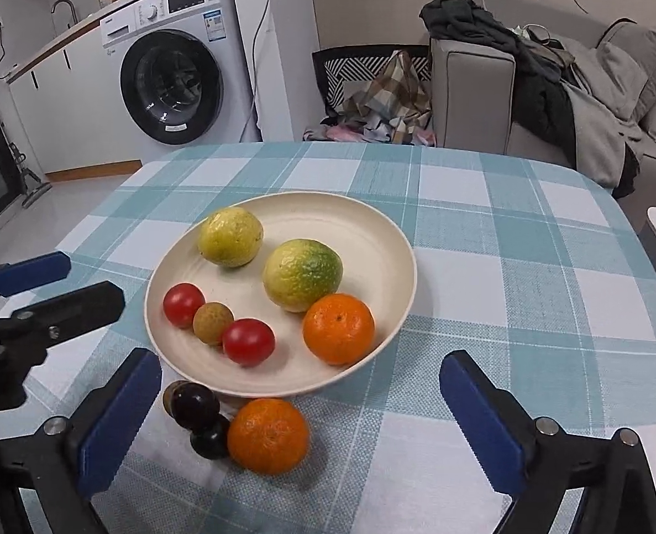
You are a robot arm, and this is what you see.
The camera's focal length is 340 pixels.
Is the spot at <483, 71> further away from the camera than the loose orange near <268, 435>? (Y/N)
Y
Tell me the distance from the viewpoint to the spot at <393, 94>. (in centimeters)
It's about 129cm away.
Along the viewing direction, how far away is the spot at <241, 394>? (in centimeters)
I'd say 17cm.
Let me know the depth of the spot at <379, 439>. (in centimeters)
About 17cm.
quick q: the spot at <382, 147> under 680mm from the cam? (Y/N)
Y
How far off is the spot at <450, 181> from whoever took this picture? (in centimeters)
It's about 35cm away.
